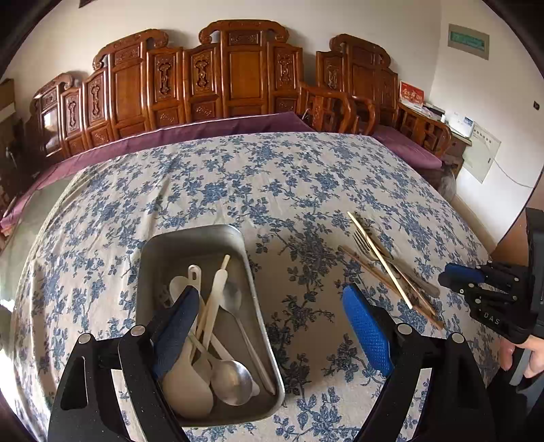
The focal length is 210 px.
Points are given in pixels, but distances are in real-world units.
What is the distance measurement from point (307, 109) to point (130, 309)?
1.179 m

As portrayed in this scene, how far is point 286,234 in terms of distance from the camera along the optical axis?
1.017 ft

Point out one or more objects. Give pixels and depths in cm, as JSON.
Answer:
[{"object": "fork", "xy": [365, 243], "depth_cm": 30.5}, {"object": "metal tray", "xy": [190, 235], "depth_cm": 23.9}]

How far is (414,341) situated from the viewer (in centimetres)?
6.1

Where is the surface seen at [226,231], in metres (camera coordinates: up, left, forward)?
(0.000, 0.053, 0.243)

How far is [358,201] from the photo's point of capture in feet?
1.240

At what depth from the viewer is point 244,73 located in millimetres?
934

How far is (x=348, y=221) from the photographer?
0.338 m

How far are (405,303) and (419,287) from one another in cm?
4.4

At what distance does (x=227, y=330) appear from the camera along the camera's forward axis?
206 millimetres

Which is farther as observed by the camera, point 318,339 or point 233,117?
point 233,117

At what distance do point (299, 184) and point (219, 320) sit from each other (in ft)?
0.953

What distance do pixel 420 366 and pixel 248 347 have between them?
0.182 meters

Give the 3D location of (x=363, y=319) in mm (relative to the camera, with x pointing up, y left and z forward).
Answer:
(-42, -44, 87)

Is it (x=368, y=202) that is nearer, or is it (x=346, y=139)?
(x=368, y=202)

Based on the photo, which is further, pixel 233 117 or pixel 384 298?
pixel 233 117

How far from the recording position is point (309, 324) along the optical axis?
21.8cm

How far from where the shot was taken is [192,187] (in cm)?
38.1
